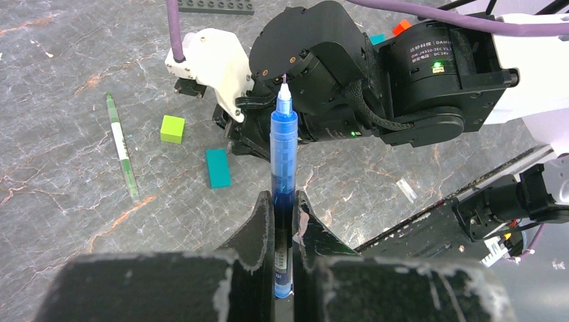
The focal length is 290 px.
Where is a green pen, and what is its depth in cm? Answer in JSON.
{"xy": [123, 147], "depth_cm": 34.4}
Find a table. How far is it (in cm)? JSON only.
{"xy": [61, 201], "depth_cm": 31.1}
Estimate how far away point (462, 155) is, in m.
0.566
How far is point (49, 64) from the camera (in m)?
0.350
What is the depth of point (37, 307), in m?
0.278
